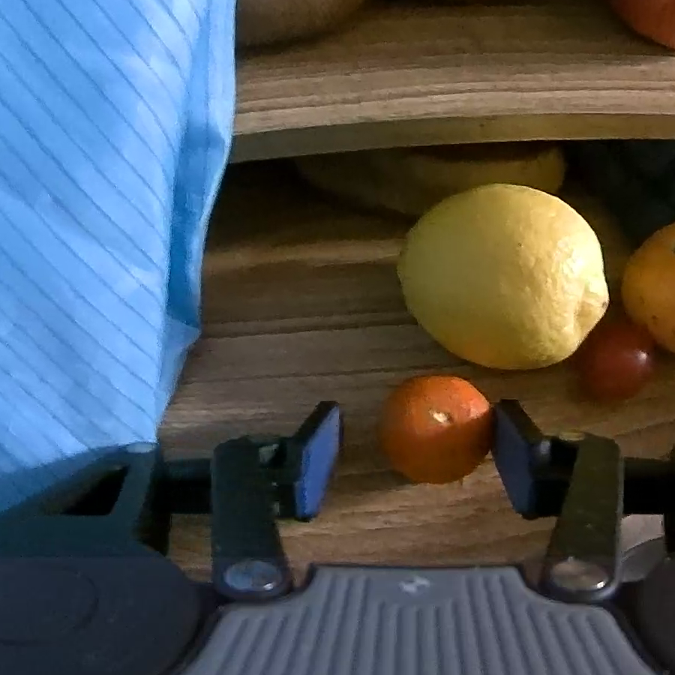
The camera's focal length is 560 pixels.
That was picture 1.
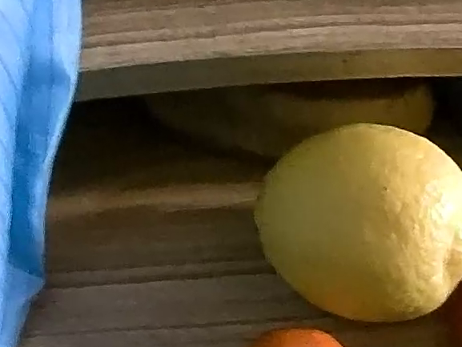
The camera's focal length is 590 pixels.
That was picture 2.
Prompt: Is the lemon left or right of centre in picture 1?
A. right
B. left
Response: A

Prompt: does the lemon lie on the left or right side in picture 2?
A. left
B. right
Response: B

